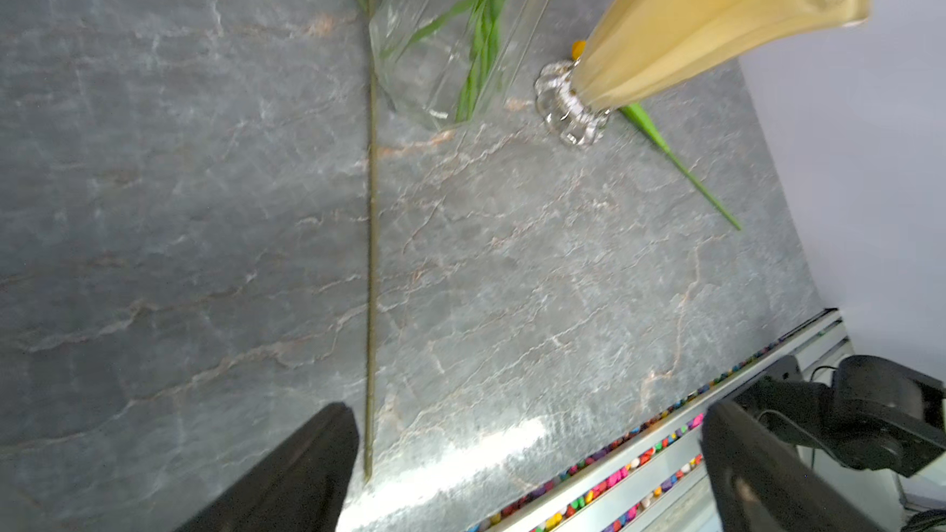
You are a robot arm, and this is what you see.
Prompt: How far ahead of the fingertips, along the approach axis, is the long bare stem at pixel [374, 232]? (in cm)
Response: To be level with the long bare stem at pixel [374, 232], the gripper must still advance 15.6 cm.

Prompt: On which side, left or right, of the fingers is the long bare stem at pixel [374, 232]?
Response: In this image, the long bare stem at pixel [374, 232] sits on the gripper's left.

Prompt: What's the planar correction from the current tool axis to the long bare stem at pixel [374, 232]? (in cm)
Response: Aligning the claw with the long bare stem at pixel [374, 232] in the gripper's own frame takes 10.2 cm to the left and 3.5 cm down.

